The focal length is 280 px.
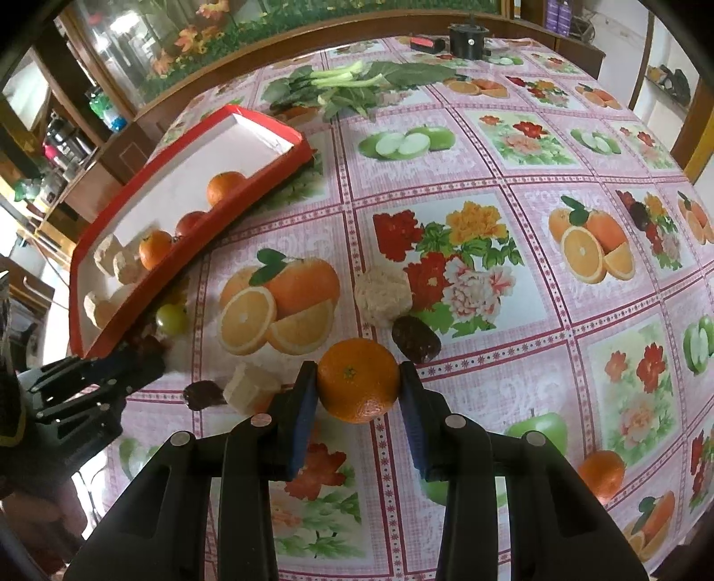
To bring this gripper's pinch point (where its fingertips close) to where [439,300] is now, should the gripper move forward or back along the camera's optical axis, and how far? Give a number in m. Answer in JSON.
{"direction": "forward", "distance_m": 0.021}

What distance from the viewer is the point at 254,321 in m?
0.169

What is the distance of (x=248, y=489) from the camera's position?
0.156 ft

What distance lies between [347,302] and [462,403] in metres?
0.087

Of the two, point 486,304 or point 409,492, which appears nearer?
point 409,492

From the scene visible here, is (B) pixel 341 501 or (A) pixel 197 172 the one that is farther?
(A) pixel 197 172

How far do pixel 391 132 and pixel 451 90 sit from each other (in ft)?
0.408

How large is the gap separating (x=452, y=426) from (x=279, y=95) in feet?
1.310

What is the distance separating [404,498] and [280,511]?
7.1 cm

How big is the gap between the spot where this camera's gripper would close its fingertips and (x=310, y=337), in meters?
0.042

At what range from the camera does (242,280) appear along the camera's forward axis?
18.3 cm

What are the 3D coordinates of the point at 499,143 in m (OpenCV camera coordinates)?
(0.130, -0.139, 0.192)

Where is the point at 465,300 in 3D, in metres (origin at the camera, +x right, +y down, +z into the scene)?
(0.063, 0.001, 0.148)

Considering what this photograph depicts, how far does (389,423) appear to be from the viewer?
13.0 centimetres

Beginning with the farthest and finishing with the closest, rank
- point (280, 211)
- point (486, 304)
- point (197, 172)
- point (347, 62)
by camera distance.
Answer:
point (347, 62), point (197, 172), point (280, 211), point (486, 304)

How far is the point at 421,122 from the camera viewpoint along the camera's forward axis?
217 mm

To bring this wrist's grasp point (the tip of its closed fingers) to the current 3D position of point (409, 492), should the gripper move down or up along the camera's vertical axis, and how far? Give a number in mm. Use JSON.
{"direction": "down", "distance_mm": 63}

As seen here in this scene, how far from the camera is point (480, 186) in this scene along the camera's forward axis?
6.95 inches

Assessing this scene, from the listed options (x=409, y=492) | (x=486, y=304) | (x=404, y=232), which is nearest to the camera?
(x=409, y=492)

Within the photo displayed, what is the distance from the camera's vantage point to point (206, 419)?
0.147 meters

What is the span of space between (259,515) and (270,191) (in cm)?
22.5

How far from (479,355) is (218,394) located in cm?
15.4

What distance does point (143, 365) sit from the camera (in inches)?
5.59

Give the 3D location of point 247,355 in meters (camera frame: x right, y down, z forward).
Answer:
(-0.067, 0.035, 0.160)

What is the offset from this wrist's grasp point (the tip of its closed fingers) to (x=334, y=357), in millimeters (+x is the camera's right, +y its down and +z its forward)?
(-9, -13, -22)

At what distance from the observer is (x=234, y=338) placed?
167 mm

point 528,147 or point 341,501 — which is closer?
point 341,501
